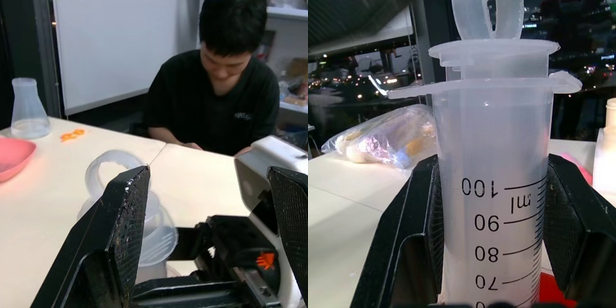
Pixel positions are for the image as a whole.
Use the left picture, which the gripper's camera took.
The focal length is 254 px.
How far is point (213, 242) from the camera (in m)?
0.17
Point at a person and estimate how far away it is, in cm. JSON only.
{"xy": [231, 84], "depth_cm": 83.5}
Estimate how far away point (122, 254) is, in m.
0.07
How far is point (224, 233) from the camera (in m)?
0.16
